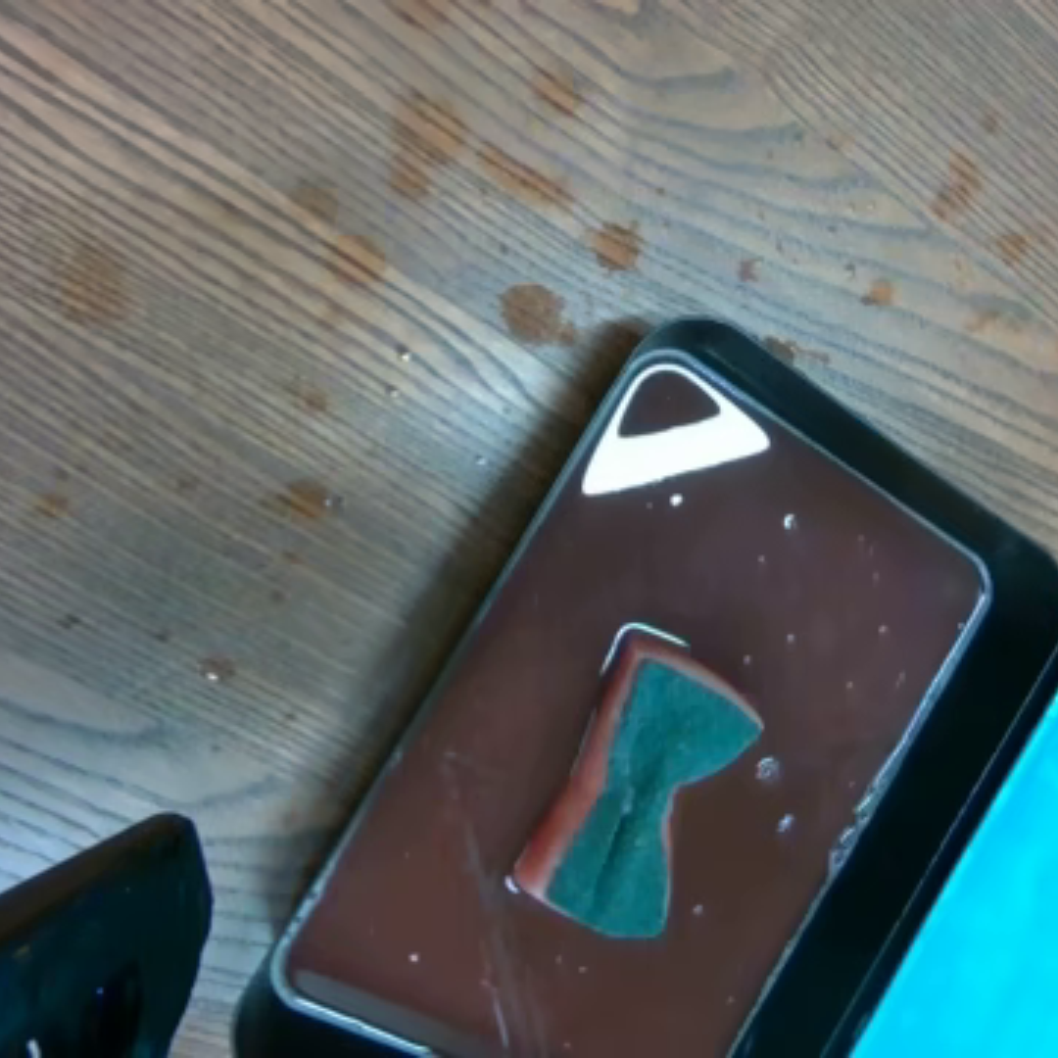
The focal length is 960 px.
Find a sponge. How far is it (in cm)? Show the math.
Pixel: (645, 792)
Edge pixels: (573, 918), (699, 663)
Apparent size = √((699 − 573)² + (918 − 663)²) = 284 px
Actual size ≈ 9.8 cm
Depth = focal length × actual size ÷ apparent size = 960 × 9.8 ÷ 284 = 33.1 cm
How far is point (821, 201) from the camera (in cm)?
34.1
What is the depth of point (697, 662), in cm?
34.2
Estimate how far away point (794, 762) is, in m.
0.36
